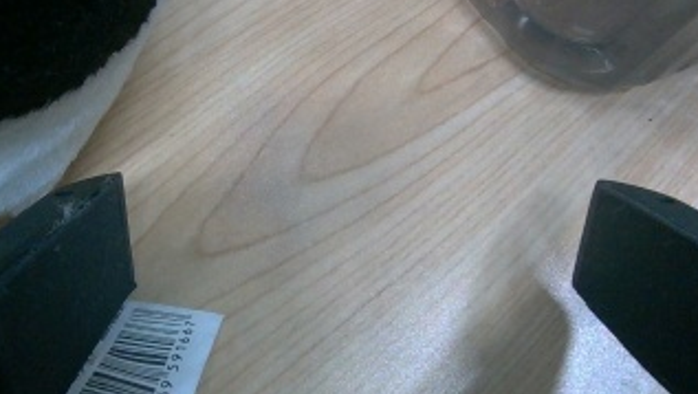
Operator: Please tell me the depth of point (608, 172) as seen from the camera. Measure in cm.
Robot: 12.1 cm
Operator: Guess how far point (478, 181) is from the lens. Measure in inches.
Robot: 4.5 in
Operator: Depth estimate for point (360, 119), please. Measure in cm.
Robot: 11.7 cm
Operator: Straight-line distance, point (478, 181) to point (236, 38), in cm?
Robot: 7.1 cm
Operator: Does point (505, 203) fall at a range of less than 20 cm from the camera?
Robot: yes
